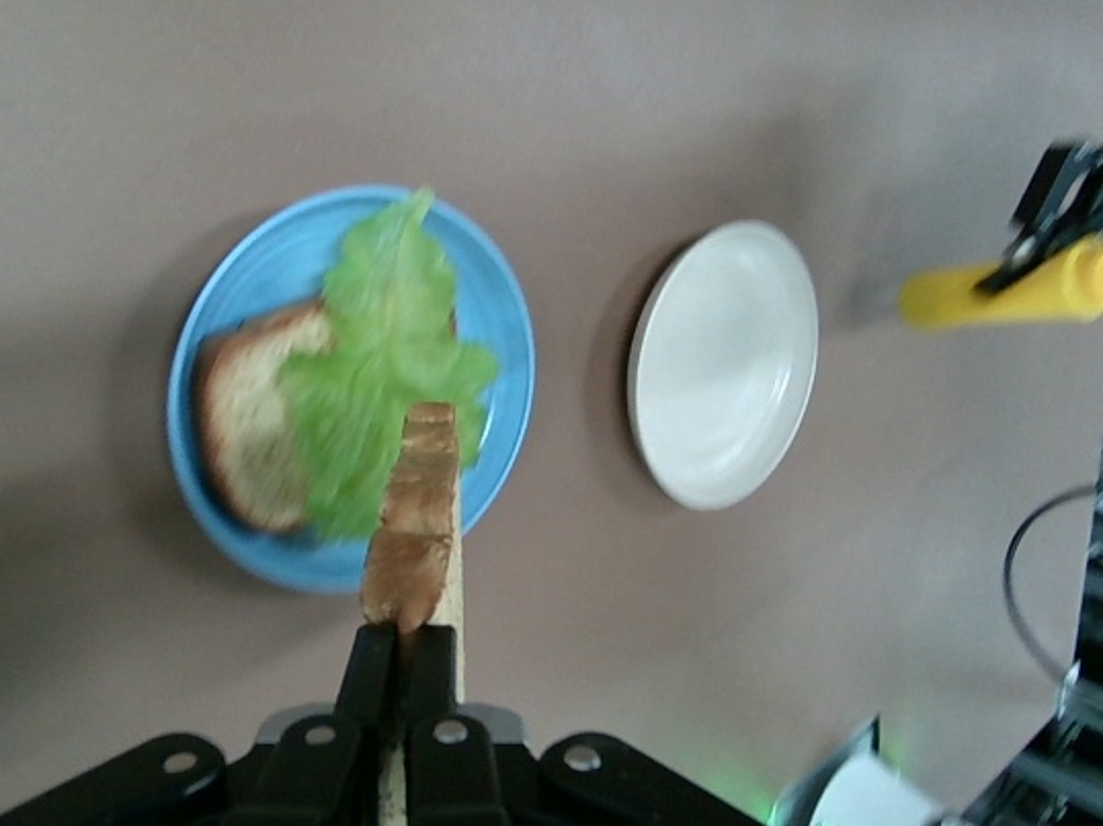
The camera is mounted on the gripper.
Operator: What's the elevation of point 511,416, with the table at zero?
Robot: 21 millimetres
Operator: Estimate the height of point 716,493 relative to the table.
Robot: 22 millimetres
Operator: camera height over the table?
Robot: 366 millimetres
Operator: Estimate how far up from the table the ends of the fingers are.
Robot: 238 millimetres
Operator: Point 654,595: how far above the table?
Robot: 0 millimetres
